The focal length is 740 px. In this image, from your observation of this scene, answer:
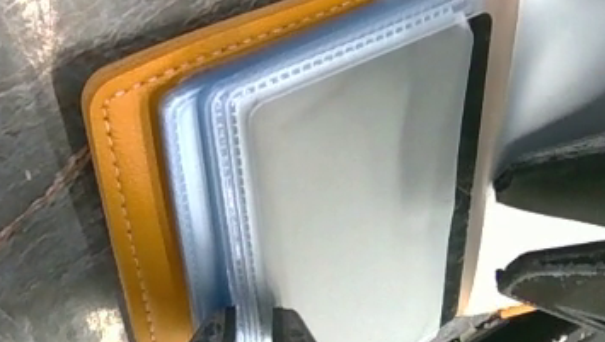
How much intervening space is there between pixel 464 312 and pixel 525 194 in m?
0.041

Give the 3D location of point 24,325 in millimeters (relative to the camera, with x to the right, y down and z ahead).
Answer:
(-49, 27, 126)

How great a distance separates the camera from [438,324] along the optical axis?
0.189 metres

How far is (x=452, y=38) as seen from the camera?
0.140 m

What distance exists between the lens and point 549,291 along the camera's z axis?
0.152m

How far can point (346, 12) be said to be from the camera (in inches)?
5.20

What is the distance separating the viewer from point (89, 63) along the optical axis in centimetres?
11.2

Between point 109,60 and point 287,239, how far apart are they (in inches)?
1.87

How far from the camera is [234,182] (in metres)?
0.125

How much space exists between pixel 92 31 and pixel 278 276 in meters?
0.059

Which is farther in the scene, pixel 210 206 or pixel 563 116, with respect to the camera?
pixel 563 116

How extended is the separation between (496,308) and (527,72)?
0.076 m

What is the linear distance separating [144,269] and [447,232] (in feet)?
0.241

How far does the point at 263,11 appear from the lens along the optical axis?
0.409ft

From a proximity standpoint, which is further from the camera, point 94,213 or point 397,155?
point 397,155

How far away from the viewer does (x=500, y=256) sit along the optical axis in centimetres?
18.6

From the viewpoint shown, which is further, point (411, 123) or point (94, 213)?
point (411, 123)

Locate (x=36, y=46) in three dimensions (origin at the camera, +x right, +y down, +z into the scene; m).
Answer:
(-0.038, -0.018, 0.106)

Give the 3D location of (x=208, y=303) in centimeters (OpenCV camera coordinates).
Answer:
(-1.8, 2.5, 13.8)

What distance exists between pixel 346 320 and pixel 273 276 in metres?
0.030

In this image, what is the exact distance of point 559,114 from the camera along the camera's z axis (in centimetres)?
16.3
